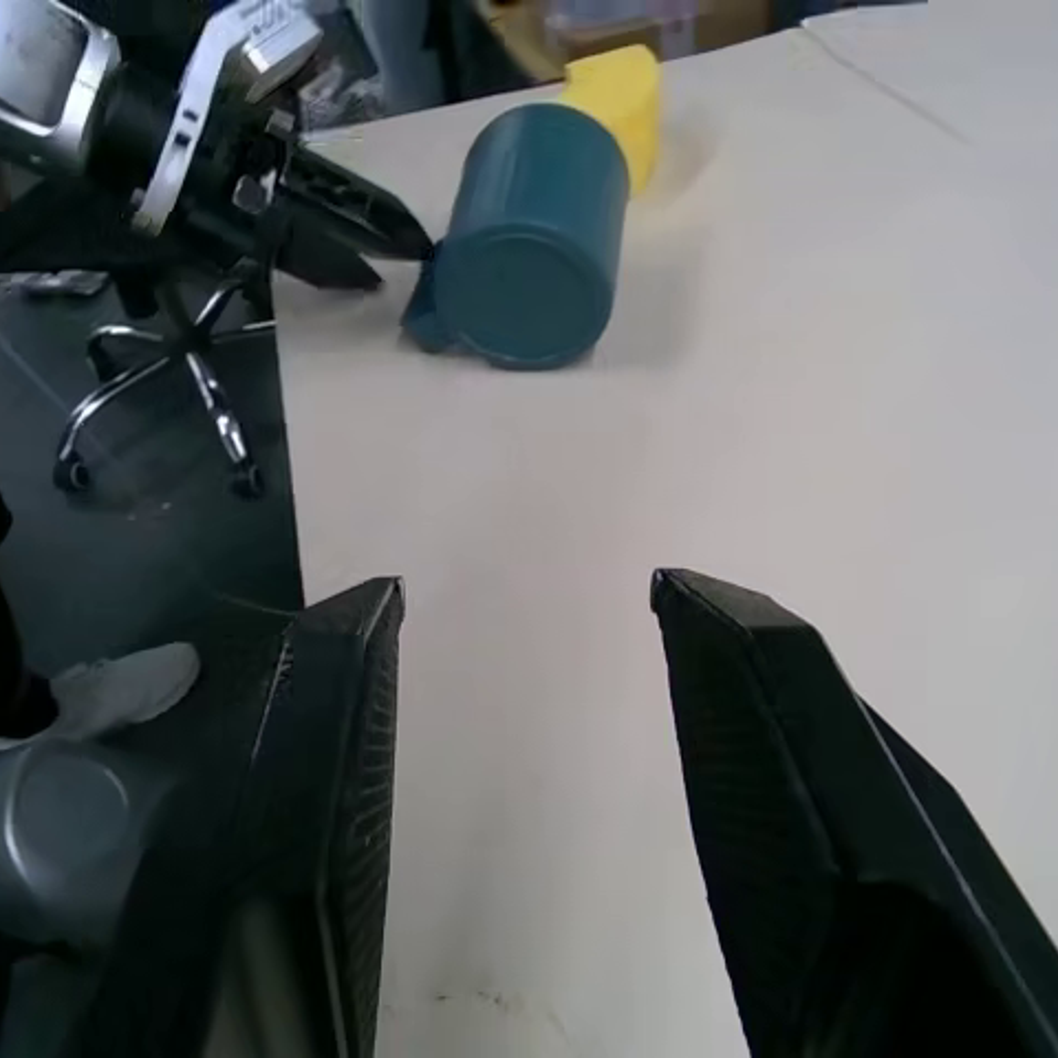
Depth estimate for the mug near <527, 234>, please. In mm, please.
Roughly 328 mm.
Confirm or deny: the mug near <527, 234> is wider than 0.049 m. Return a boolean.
true
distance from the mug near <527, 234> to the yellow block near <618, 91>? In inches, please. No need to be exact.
~7 in
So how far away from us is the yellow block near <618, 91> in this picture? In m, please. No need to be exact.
I'd estimate 0.45 m.
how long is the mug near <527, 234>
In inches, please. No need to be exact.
It's about 5 in long.
